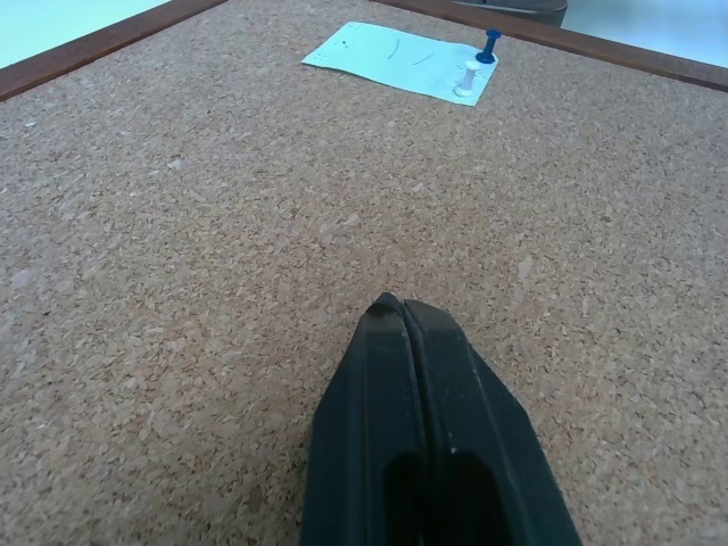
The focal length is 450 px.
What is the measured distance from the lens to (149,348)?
100 millimetres

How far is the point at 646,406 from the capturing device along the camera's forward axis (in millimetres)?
96

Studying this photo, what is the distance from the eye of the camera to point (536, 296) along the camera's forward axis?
11.4 centimetres

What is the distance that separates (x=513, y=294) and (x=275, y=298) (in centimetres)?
6.0

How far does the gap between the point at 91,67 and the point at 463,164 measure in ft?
0.51

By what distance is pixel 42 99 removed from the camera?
163mm

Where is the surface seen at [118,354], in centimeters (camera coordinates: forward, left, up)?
(9.8, 5.5, -1.8)

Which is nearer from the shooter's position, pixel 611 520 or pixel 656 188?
pixel 611 520

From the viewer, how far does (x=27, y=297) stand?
0.11m

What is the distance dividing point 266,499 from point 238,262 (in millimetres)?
59

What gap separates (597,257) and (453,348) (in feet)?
0.23

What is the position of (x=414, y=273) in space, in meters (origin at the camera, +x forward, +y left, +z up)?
(0.117, -0.013, 0.000)

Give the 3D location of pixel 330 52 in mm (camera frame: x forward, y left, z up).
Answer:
(195, 16, 97)

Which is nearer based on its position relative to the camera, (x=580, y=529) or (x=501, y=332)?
(x=580, y=529)

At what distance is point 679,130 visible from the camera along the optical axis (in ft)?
0.55

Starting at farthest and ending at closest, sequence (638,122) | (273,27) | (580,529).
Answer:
(273,27), (638,122), (580,529)

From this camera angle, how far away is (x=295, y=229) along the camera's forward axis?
125mm

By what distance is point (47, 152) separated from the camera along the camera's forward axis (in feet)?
0.47

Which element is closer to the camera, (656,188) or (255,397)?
(255,397)

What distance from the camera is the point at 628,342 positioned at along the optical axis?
10.6 cm

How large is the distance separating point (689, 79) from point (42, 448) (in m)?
0.26

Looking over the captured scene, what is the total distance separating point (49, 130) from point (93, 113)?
0.62 inches

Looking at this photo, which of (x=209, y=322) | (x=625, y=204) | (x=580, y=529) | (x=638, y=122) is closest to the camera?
(x=580, y=529)
